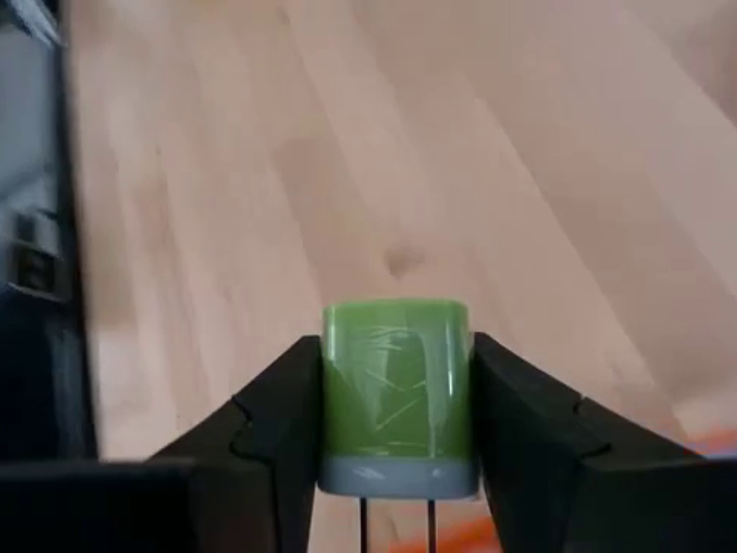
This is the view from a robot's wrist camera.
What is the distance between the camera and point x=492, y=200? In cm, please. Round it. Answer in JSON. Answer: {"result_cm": 28}
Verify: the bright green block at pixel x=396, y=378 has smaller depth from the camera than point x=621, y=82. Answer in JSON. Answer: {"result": true}
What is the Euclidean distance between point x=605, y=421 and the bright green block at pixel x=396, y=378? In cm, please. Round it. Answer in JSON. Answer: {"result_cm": 3}
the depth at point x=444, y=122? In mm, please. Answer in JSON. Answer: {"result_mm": 310}
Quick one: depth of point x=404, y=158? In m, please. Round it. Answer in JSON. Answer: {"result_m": 0.31}
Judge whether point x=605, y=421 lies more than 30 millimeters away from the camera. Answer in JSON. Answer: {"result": true}
